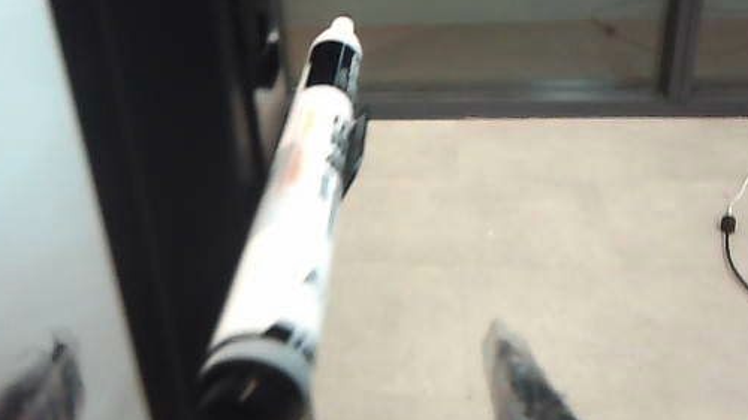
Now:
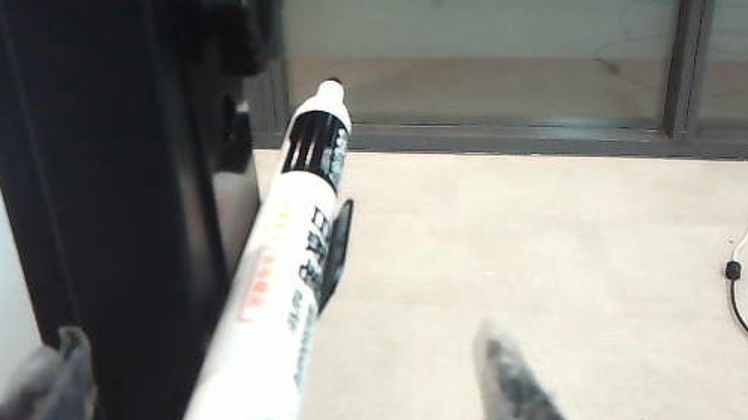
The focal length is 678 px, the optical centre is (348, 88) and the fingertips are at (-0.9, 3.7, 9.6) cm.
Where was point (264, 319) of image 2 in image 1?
[300, 192]
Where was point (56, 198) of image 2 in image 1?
[127, 91]
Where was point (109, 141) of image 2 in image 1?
[172, 42]
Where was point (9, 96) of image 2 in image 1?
[88, 10]
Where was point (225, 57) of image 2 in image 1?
out of view
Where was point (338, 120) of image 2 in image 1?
[351, 48]
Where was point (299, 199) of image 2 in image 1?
[322, 106]
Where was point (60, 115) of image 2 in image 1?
[132, 21]
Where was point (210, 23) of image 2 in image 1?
out of view
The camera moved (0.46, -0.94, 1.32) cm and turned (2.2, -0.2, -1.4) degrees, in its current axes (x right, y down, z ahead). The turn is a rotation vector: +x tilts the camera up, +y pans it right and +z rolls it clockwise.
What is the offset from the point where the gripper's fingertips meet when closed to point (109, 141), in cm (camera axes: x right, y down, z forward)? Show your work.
Same point in image 1: (172, 42)
Lens distortion: small
Corrected for the turn = (172, 42) rotated by (-2.2, 0.2, 1.4) degrees = (176, 64)
Disparity in y = 64 - 141 = -77 px
Pixels from centre = 64 - 88 = -24 px
Depth = (focal length × move down - pixels from centre × move ahead) / disparity = (678 × (-0.94) - (-24) × 1.32) / (-77) = (-637.32 - (-31.68)) / (-77) = -605.64 / (-77) = 7.9 cm
Right of the camera = (x - centre x) × depth / focal length = (109 - 348) × 7.9 / 678 = -2.8 cm
Down from the camera = (y - centre y) × depth / focal length = (141 - 88) × 7.9 / 678 = 0.6 cm
From the fingertips = (right, down, depth) - fingertips = (-2.8, 0.6, 7.9) - (-0.9, 3.7, 9.6) = (-1.9, -3.1, -1.7) cm
Between the fingers? no
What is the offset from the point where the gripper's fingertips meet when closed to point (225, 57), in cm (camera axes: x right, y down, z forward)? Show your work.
Same point in image 1: out of view, so can't triangulate
Estimated depth ≈ 9.4 cm
Right of the camera = (x - centre x) × depth / focal length = (225 - 348) × 9.4 / 678 = -1.7 cm
Down from the camera = (y - centre y) × depth / focal length = (57 - 88) × 9.4 / 678 = -0.4 cm
From the fingertips = (right, down, depth) - fingertips = (-1.7, -0.4, 9.4) - (-0.9, 3.7, 9.6) = (-0.8, -4.1, -0.2) cm
Between the fingers? no
